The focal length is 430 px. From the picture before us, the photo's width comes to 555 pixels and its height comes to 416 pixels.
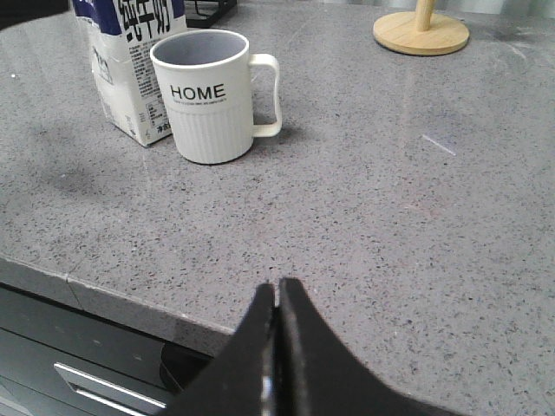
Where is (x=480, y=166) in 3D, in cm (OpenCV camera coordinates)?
(17.9, -2.7, 37.4)

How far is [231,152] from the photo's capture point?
15.31 inches

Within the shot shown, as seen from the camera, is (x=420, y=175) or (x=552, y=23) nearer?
(x=420, y=175)

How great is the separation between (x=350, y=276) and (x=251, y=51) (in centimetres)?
40.3

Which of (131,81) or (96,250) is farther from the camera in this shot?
(131,81)

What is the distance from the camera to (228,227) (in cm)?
33.1

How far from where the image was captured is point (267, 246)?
31.3 centimetres

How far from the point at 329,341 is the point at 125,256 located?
0.854 feet

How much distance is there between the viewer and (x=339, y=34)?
0.622 meters

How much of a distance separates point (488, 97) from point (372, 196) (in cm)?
21.7

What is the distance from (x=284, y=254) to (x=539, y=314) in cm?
16.3

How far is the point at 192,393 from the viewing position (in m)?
0.067

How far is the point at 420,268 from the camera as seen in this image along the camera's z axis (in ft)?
0.960

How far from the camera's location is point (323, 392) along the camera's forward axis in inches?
2.57

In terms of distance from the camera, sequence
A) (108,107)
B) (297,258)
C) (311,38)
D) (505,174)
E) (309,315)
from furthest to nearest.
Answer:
(311,38) > (108,107) > (505,174) > (297,258) > (309,315)

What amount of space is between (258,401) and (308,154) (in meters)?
0.345

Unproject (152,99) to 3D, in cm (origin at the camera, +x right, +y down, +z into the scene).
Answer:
(-11.3, -9.1, 39.6)

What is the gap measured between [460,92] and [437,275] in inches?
10.65

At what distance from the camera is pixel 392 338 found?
25.4 cm

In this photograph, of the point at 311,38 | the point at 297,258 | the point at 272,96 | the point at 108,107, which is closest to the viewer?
the point at 297,258

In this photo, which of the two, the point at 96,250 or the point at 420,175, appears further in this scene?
the point at 420,175

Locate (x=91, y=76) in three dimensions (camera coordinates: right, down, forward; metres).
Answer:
(-0.234, -0.155, 0.550)

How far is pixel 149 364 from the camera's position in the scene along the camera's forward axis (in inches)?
14.47
